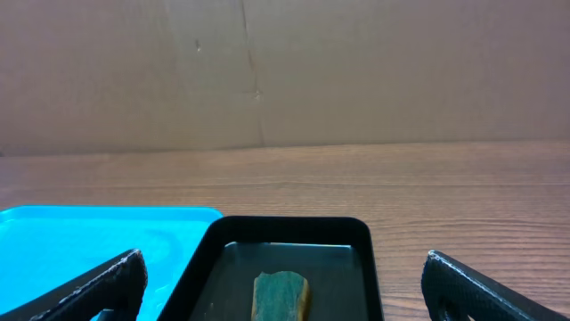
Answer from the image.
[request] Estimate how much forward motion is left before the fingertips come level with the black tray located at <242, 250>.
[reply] Approximately 20.7cm.
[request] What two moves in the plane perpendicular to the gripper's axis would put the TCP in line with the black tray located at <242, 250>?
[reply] 5.1cm to the left, 18.0cm down.
